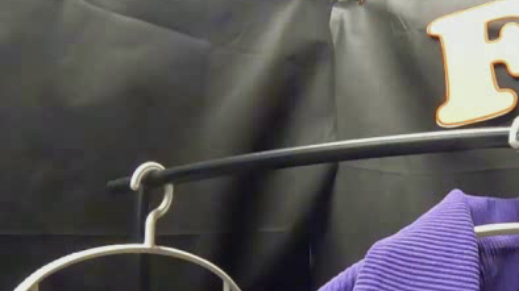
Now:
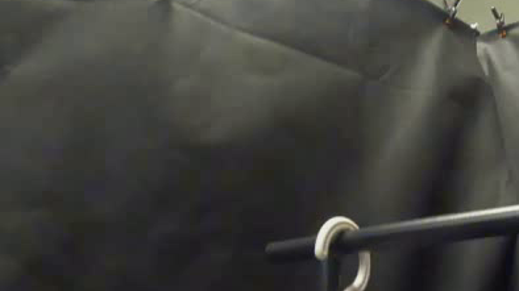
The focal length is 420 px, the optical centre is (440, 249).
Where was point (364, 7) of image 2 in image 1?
out of view
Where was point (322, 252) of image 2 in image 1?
[135, 185]
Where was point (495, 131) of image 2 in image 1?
[329, 88]
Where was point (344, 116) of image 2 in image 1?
[187, 80]
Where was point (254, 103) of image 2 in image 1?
[116, 73]
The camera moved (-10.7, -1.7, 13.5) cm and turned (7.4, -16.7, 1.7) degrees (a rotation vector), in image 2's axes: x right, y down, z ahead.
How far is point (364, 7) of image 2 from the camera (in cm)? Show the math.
In image 1: out of view, so can't triangulate
Depth ~ 63.1 cm
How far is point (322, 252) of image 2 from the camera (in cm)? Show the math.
In image 1: (135, 185)
Lens distortion: too large to triangulate
Depth ~ 24.0 cm
